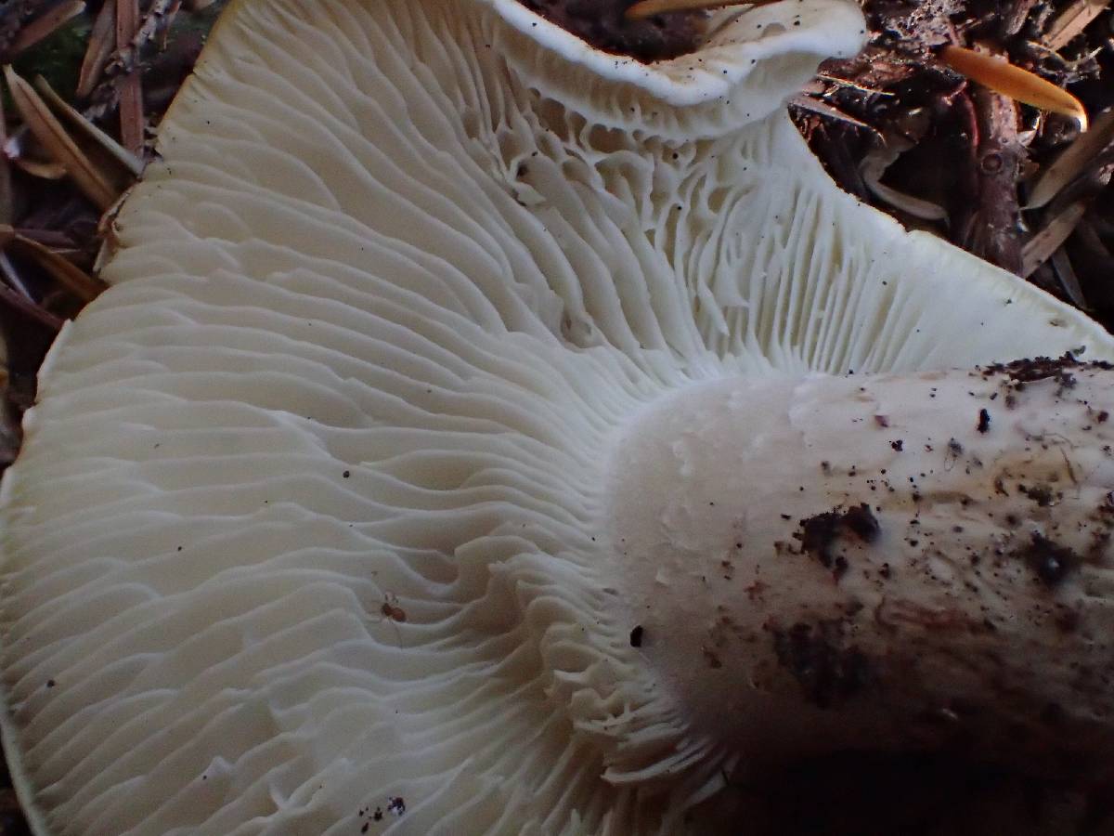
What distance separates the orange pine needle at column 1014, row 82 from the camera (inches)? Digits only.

6.4

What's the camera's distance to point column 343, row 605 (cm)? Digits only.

11.7

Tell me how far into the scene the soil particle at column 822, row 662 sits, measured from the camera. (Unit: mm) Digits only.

115

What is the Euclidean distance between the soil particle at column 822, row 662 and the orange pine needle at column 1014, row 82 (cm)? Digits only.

8.0

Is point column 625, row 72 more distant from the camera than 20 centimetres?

No

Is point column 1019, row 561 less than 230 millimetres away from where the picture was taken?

Yes

